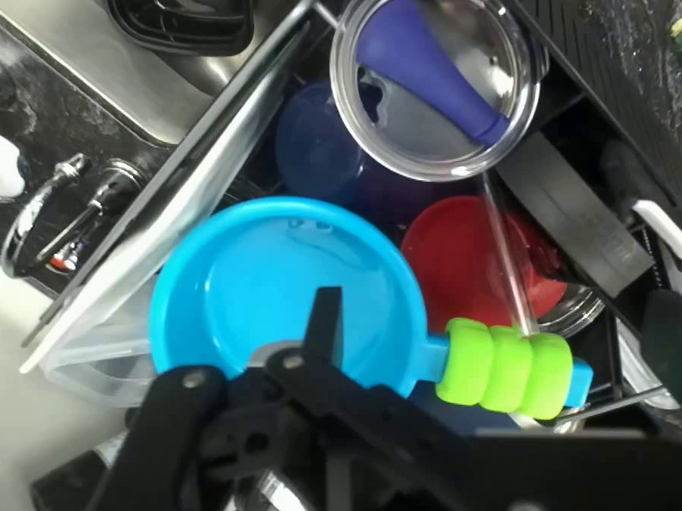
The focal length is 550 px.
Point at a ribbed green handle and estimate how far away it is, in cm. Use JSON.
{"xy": [504, 371], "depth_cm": 23.6}
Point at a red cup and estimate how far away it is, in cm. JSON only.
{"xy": [463, 261], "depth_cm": 30.2}
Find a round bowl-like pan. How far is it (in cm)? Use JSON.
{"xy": [251, 269], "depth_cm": 27.1}
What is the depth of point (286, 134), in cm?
27.0
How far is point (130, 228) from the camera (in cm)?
33.1
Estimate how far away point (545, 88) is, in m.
0.237
